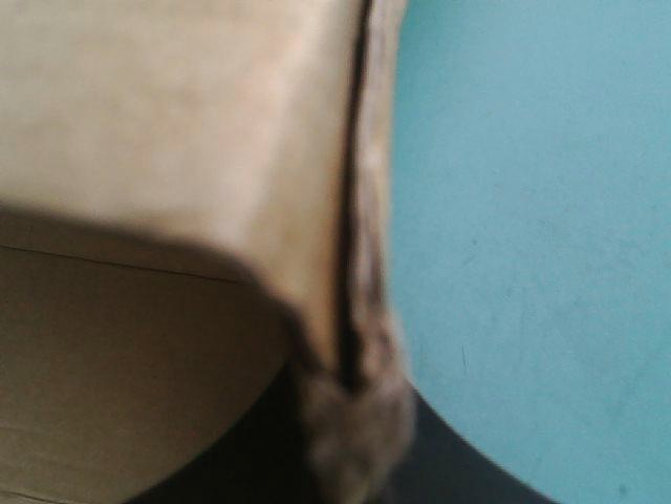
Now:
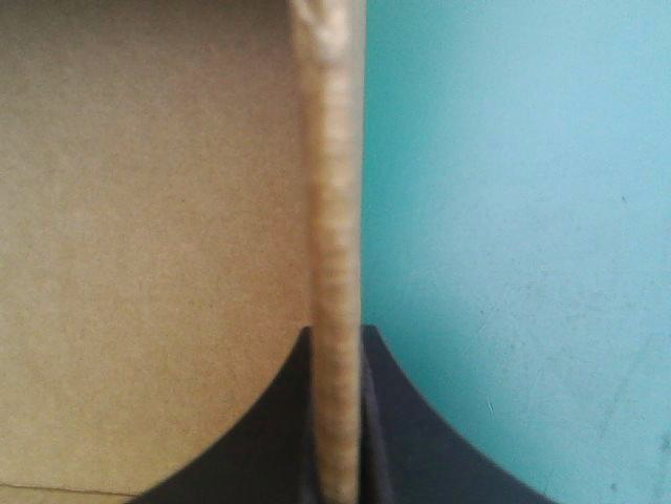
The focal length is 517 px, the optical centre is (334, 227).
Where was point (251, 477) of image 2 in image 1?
on the gripper
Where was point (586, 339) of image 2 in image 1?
[607, 296]
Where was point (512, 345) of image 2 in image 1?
[509, 289]
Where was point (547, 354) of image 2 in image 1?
[555, 307]
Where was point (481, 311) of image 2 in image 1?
[475, 240]
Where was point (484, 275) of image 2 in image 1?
[486, 197]
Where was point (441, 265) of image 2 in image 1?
[431, 176]
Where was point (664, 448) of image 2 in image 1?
out of view
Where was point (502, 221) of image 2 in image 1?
[518, 136]
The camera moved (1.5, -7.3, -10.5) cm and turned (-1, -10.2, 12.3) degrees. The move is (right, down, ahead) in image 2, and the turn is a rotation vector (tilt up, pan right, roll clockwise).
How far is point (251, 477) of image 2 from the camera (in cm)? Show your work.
In image 1: it moves with the camera, so can't triangulate
Depth by eye: about 6.4 cm
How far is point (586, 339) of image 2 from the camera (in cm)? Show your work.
In image 1: (607, 296)
Lens distortion: small
Without the rotation = (607, 296) rotated by (1, 10.2, -12.3) degrees = (746, 217)
Parallax in x = 746 - 586 = 160 px
Pixels from centre = 746 - 334 = 412 px
Depth = (focal length * move right - pixels from centre * move ahead) / parallax = (517 * 1.5 - 412 * (-10.5)) / 160 = (775.5 - (-4326)) / 160 = 5101.5 / 160 = 31.9 cm
